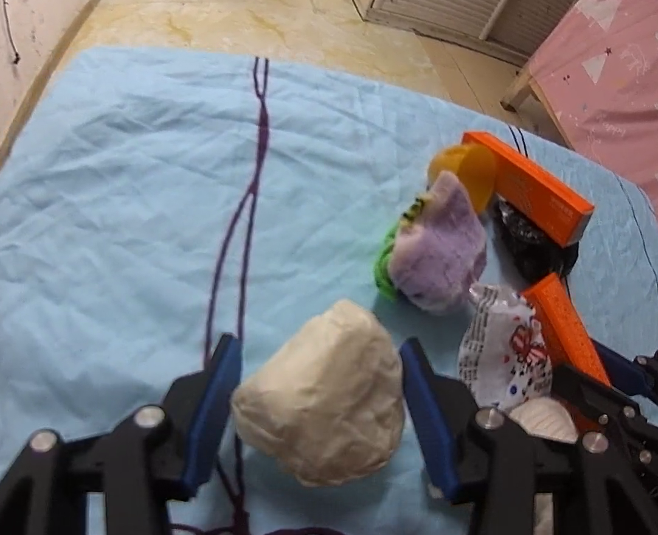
How far away from the viewer does pixel (401,297) sit in metres?
Answer: Roughly 0.168m.
How far away from the viewer does pixel (168,409) sit in metres?
Answer: Roughly 0.079m.
How far away from the viewer does pixel (2,196) sit in metres?
Answer: Roughly 0.136m.
How far away from the viewer does pixel (351,86) sit in metres?
Answer: Roughly 0.237m.
